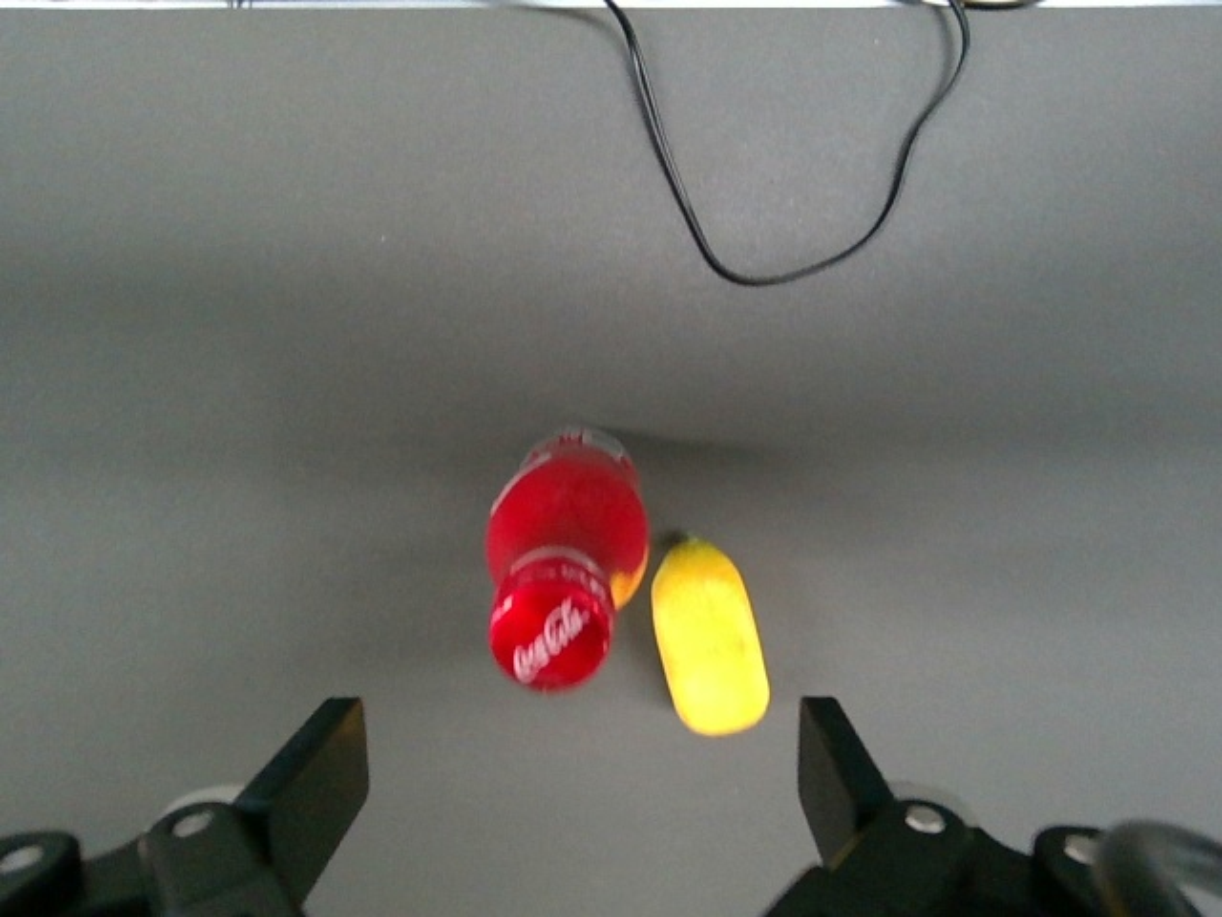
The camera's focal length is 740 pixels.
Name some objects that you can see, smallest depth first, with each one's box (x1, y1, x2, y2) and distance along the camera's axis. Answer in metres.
- red coca-cola bottle: [487, 428, 649, 692]; 0.188 m
- yellow toy vegetable: [651, 537, 769, 736]; 0.301 m

